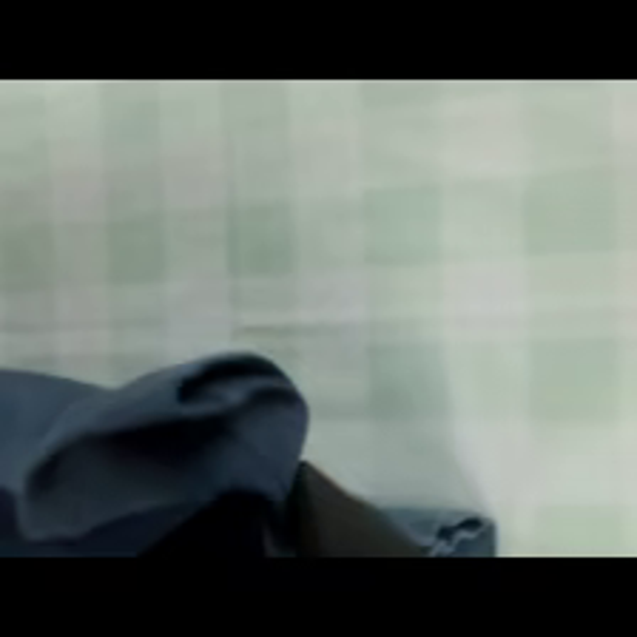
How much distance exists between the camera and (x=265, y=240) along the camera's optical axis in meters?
0.366

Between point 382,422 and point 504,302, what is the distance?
87 millimetres

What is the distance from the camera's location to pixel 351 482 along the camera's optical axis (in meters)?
0.352

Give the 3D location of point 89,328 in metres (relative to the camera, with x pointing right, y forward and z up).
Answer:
(-0.117, 0.408, 0.016)

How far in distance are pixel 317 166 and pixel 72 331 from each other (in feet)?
0.605

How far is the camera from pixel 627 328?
305 mm

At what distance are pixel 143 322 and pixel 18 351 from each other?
9.5 centimetres

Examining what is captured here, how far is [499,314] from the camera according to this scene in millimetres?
324

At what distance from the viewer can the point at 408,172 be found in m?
0.337

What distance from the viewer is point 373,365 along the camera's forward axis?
346 mm

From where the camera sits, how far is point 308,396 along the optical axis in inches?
14.16

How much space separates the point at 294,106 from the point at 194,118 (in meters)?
0.060

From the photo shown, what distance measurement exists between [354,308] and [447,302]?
49 millimetres

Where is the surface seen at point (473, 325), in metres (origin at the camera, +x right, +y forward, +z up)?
(0.099, 0.329, 0.014)

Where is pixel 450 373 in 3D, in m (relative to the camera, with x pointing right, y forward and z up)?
(0.089, 0.333, -0.010)

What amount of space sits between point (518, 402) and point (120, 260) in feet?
0.794

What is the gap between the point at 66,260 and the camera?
16.23 inches

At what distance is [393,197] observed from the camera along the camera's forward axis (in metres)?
0.340
